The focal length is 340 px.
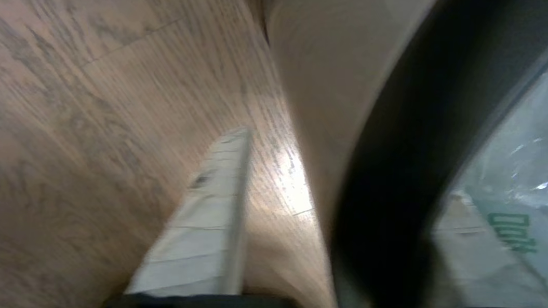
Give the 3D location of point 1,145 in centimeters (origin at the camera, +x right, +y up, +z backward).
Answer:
(-33.4, 1.0, -42.4)

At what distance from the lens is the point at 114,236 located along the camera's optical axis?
0.509 metres

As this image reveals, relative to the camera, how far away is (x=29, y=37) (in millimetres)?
359

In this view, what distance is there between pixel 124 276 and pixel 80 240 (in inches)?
3.72

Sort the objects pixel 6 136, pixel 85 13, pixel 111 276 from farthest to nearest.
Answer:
pixel 111 276
pixel 6 136
pixel 85 13

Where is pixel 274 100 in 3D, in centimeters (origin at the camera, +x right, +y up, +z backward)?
(0.0, 6.3, -40.2)

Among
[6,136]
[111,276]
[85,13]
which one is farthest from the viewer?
[111,276]

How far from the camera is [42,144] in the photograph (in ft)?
1.394

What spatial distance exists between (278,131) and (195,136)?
0.341 feet

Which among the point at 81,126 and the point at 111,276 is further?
the point at 111,276

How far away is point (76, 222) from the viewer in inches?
19.35

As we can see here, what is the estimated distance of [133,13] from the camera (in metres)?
0.349

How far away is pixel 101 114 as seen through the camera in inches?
15.99

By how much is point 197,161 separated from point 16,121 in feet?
0.699

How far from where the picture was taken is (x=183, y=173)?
17.85 inches

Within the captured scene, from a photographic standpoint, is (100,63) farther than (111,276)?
No

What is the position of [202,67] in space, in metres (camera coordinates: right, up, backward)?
(-0.080, 0.096, -0.380)

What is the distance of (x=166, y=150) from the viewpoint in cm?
43.4

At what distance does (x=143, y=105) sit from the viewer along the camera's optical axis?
40.2 centimetres

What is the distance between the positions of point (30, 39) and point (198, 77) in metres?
0.174

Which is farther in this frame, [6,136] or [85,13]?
[6,136]

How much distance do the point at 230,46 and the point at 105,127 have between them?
185mm
